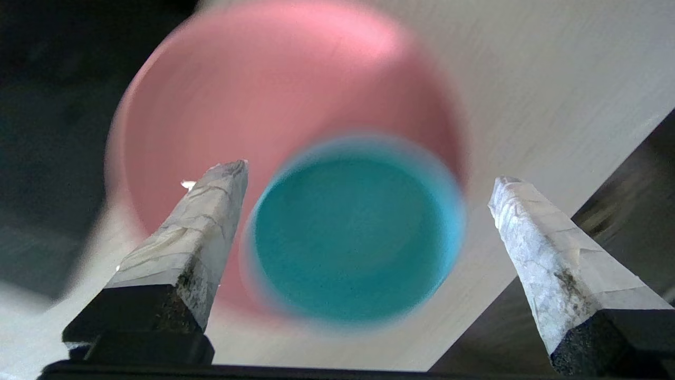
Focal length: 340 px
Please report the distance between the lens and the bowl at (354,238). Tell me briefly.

The bowl at (354,238) sits about 9.3 inches away.

